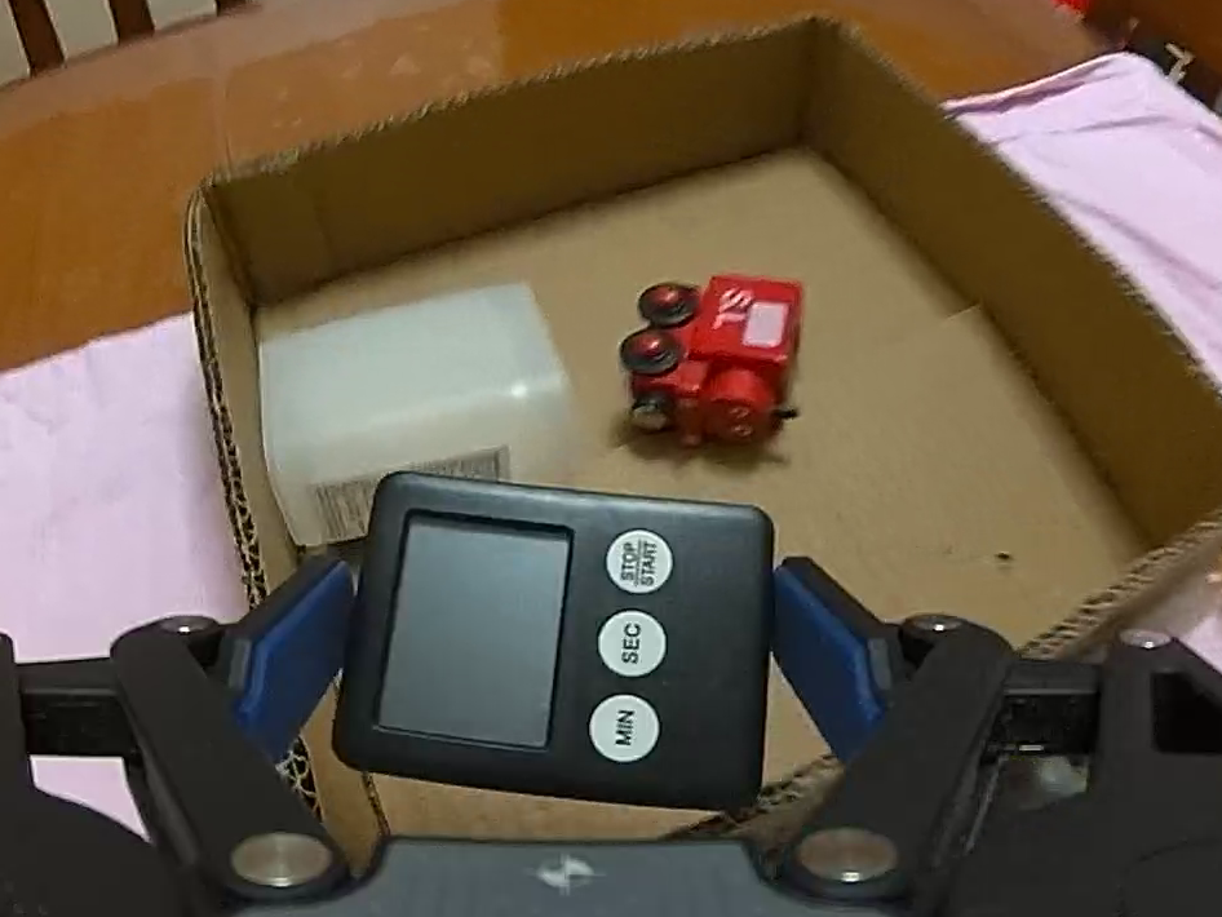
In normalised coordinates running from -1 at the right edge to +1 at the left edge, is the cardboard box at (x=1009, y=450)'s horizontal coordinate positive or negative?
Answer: negative
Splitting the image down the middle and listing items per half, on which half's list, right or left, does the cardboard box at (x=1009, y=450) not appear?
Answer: left
